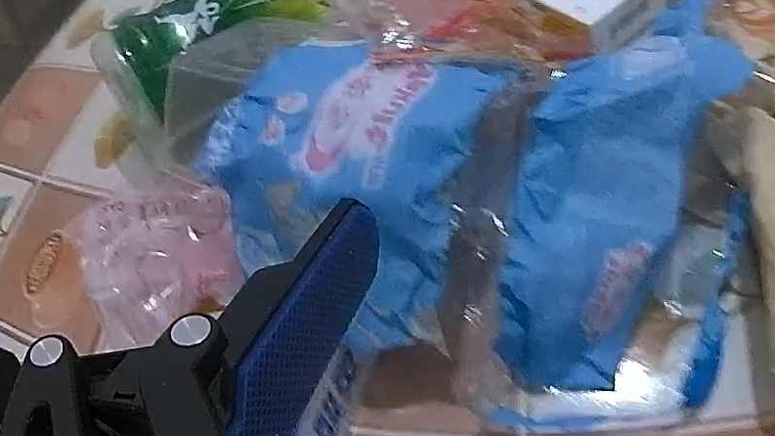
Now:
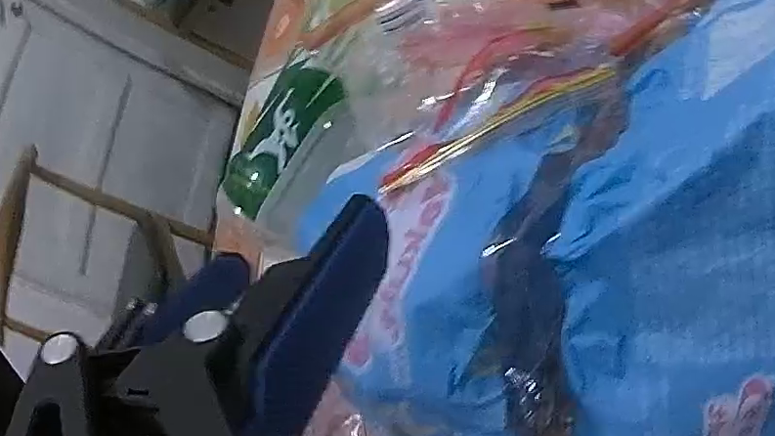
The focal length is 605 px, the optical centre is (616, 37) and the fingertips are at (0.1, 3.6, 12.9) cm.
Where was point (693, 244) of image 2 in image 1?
[624, 139]
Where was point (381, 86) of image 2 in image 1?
[322, 19]
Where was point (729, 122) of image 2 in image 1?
[661, 74]
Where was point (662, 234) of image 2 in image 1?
[612, 122]
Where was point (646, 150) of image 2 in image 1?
[601, 82]
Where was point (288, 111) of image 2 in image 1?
[213, 4]
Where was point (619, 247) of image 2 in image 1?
[582, 123]
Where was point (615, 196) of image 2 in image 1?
[580, 99]
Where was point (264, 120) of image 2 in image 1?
[176, 2]
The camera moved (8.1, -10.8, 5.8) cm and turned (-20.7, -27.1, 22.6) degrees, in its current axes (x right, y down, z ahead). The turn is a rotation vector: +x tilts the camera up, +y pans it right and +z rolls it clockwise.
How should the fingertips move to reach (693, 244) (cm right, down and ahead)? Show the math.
Same point in image 1: (624, 139)
Lens distortion: small
With the camera's turn undone = (624, 139) rotated by (20.7, 27.1, -22.6) degrees = (932, -158)
Parallax in y = -158 - 244 = -402 px
Pixels from centre = -158 - 37 = -195 px
Depth = (focal length * move down - pixels from centre * move ahead) / parallax = (605 * (-10.8) - (-195) * 5.8) / (-402) = (-6534 - (-1131)) / (-402) = -5403 / (-402) = 13.4 cm
Right of the camera ≈ 1.8 cm
Down from the camera ≈ 4.8 cm
From the fingertips = (right, down, depth) - fingertips = (1.8, 4.8, 13.4) - (0.1, 3.6, 12.9) = (1.7, 1.2, 0.5) cm
Is that point where the fingertips would close? maybe
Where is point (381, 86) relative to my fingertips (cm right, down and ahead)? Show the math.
Same point in image 1: (322, 19)
Lens distortion: large, but it mostly cancels out here
With the camera's turn undone = (322, 19) rotated by (20.7, 27.1, -22.6) degrees = (590, -139)
Parallax in y = -139 - 86 = -225 px
Pixels from centre = -139 - 37 = -176 px
Depth = (focal length * move down - pixels from centre * move ahead) / parallax = (605 * (-10.8) - (-176) * 5.8) / (-225) = (-6534 - (-1020.8)) / (-225) = -5513.2 / (-225) = 24.5 cm
Right of the camera ≈ -10.0 cm
Down from the camera ≈ 2.1 cm
From the fingertips = (right, down, depth) - fingertips = (-10.0, 2.1, 24.5) - (0.1, 3.6, 12.9) = (-10.1, -1.5, 11.6) cm
Is that point where the fingertips would close? no
